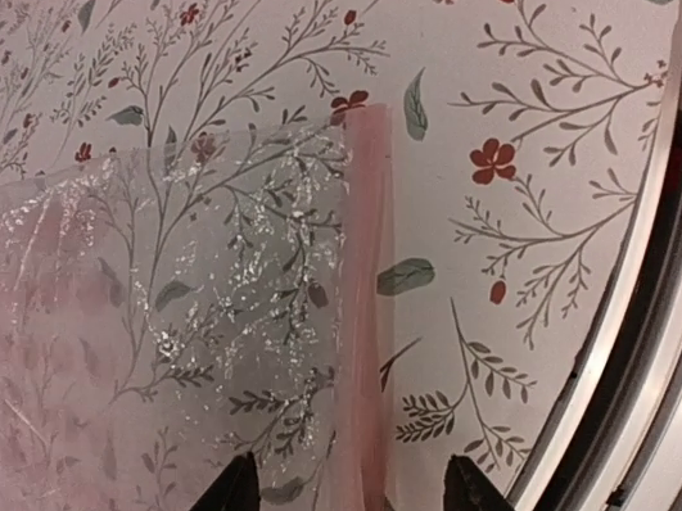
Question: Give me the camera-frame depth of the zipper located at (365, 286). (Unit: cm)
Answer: It's 16.8 cm away.

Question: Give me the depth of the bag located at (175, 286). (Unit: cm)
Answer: It's 19.8 cm away.

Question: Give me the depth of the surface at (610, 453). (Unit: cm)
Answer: It's 13.2 cm away.

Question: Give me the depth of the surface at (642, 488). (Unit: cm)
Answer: It's 12.5 cm away.

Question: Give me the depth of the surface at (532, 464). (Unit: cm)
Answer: It's 14.2 cm away.

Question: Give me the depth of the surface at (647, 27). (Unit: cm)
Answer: It's 13.7 cm away.

